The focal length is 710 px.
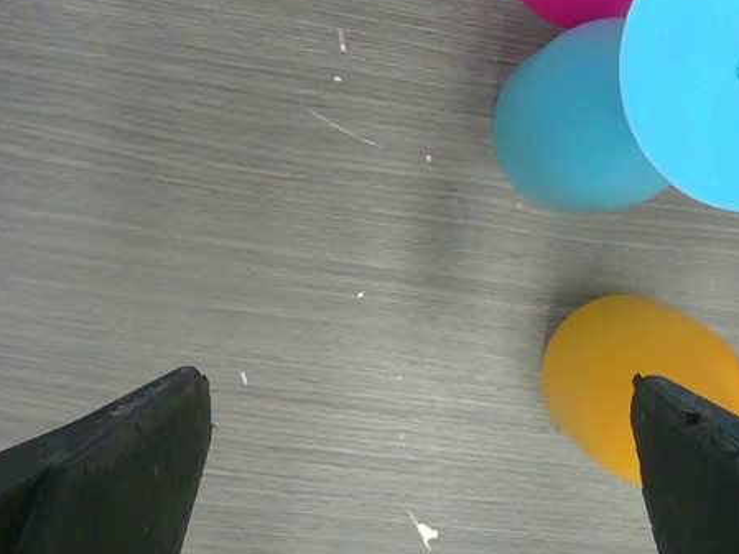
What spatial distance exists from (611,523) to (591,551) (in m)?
0.018

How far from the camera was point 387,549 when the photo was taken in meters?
0.359

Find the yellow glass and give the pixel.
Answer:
[598,370]

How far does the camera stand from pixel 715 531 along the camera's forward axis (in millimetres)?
100

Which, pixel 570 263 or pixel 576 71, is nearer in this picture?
pixel 576 71

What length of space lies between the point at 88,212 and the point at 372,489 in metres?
0.190

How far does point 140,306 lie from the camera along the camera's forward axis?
0.346 metres

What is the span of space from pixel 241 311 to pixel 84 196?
88 millimetres

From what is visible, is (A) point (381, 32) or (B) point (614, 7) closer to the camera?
(B) point (614, 7)

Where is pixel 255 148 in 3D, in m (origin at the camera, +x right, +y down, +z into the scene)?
(-0.052, -0.059, 0.338)

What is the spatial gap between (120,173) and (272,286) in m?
0.086

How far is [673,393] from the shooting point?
0.122 m

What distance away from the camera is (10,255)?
343 millimetres

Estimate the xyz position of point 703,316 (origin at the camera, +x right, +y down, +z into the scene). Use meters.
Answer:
(0.169, 0.020, 0.346)

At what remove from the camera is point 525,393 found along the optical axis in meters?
0.350

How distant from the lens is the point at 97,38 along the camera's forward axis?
33.3 cm

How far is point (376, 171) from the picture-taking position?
0.339 meters

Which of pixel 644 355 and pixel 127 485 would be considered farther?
pixel 644 355
